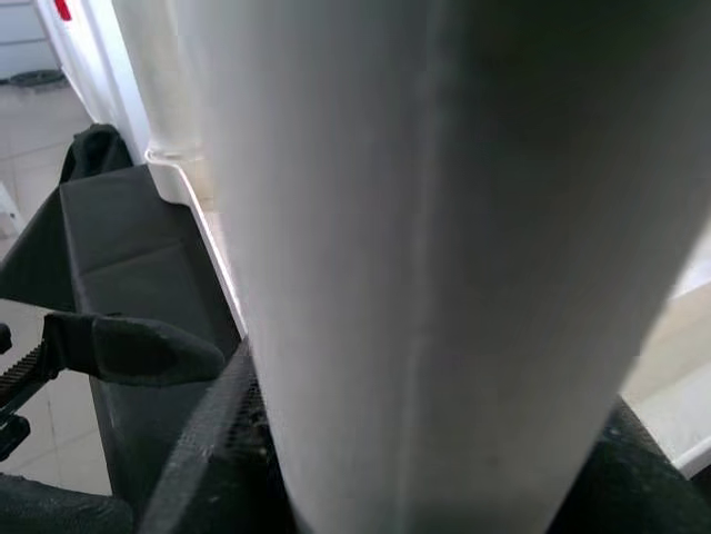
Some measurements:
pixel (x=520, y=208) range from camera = 4.3 cm
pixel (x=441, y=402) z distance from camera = 5.4 cm
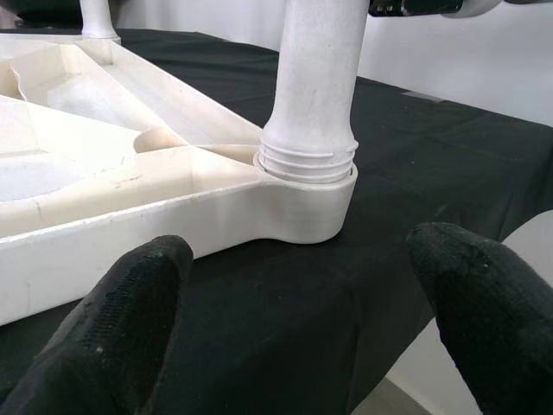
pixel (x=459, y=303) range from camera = 7.6 cm
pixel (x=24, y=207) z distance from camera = 15.5 cm
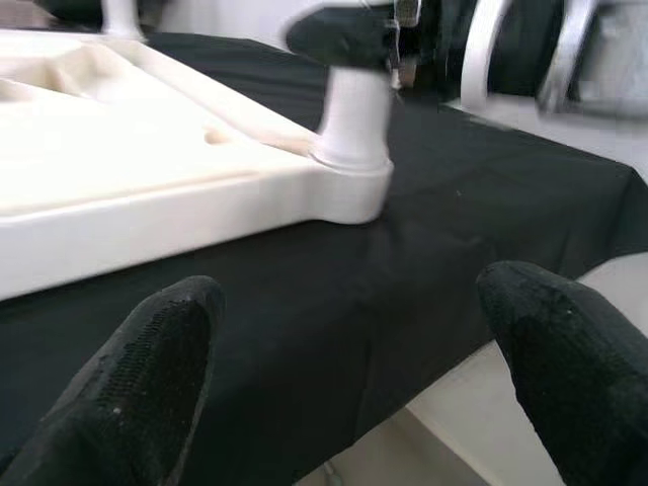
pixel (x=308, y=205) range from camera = 25.7 cm
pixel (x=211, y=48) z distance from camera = 75.2 cm
